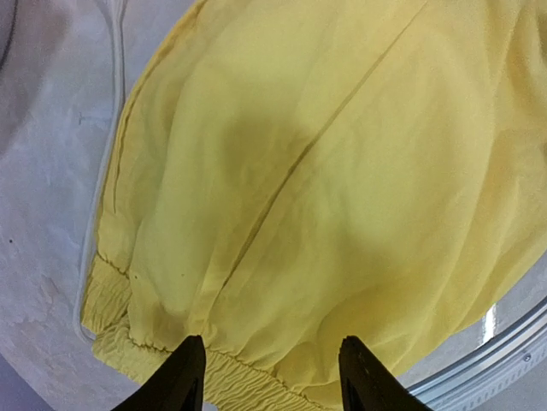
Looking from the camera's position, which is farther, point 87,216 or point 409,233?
point 87,216

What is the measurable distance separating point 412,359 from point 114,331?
0.615ft

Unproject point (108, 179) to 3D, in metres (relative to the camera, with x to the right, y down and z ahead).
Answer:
(-0.096, -0.013, 0.154)

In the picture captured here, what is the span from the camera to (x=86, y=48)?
13.3 cm

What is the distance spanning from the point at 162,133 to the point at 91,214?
7.6cm

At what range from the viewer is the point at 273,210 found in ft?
0.440

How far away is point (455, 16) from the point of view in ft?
0.353

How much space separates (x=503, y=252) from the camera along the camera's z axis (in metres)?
0.139

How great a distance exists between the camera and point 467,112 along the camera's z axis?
0.383ft

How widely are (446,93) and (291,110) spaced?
0.251 feet

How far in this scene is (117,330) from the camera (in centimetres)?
15.1

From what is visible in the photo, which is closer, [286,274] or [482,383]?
[286,274]

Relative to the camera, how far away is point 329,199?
0.437ft

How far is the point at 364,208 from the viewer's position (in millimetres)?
132

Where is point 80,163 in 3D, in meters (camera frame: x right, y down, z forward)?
(-0.117, -0.023, 0.152)

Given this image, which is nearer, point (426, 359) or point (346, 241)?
point (346, 241)

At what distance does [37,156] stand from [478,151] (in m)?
0.261

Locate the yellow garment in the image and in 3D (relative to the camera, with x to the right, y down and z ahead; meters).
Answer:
(343,171), at (0.033, -0.013, 0.129)
